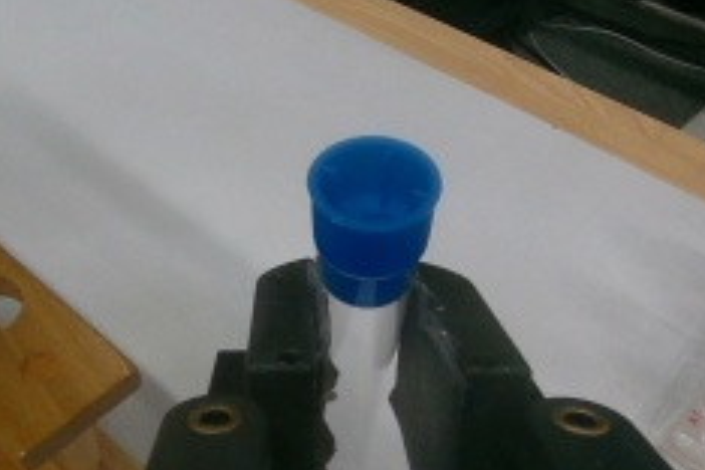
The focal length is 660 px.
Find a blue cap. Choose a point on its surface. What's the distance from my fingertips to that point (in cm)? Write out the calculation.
Where the fingertips would meet: at (345, 320), depth: about 11.2 cm
Blue cap: at (372, 176), depth: about 7.0 cm
Forward = object depth - fingertip depth = 7.0 - 11.2 = -4.2 cm
Right of the fingertips: about 0.0 cm
Down from the fingertips: about -1.8 cm
Distance = sqrt(forward^2 + right^2 + down^2) = sqrt((-4.2)^2 + 0.0^2 + (-1.8)^2) = 4.6 cm
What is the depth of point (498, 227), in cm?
34.0
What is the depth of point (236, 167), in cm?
35.9
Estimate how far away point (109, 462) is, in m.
0.223
